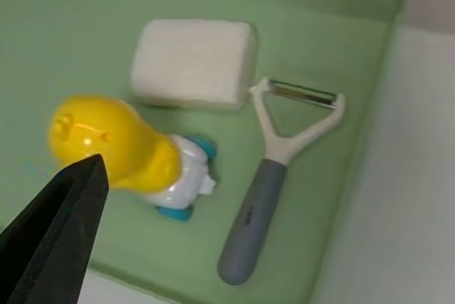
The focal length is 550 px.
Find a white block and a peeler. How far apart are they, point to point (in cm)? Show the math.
White block: at (192, 70), depth ≈ 38.1 cm
Peeler: at (245, 240), depth ≈ 35.3 cm
Gap across the image ≈ 12.1 cm
Depth gap = 38.1 − 35.3 = 2.8 cm
Total distance = √(gap across the image² + depth gap²) = √(12.1² + 2.8²) = 12.4 cm
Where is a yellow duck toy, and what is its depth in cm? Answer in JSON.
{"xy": [155, 161], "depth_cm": 34.3}
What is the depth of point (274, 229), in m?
0.370
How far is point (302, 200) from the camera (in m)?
0.368
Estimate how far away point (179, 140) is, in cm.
36.6
